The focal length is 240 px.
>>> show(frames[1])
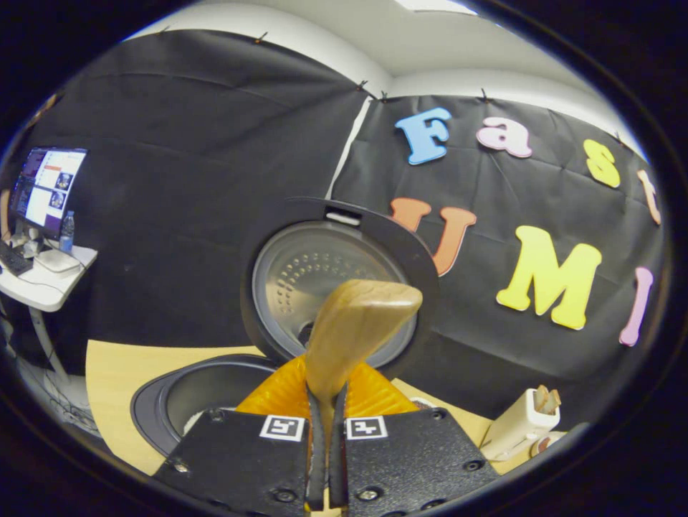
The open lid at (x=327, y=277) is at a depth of 25 cm.
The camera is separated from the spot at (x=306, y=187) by 104 cm.
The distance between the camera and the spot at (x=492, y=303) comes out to 60 cm.
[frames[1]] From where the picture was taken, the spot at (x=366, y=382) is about 11 cm away.
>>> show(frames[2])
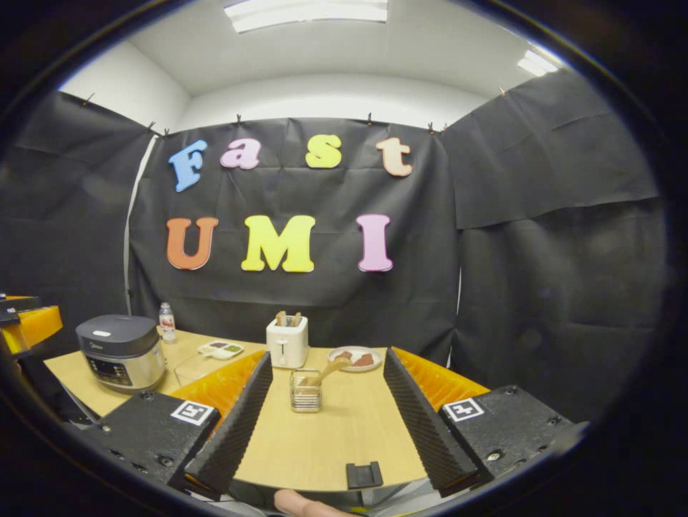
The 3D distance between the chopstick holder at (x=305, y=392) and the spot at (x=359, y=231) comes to 86 cm.
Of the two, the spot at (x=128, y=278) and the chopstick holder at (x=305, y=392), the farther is the spot at (x=128, y=278).
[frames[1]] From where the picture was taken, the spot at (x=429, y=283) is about 19 cm away.
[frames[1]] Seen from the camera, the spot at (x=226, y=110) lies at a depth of 77 cm.
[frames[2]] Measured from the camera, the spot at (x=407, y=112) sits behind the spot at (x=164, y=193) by 39 cm.
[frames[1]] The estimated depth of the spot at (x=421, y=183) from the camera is 86 cm.
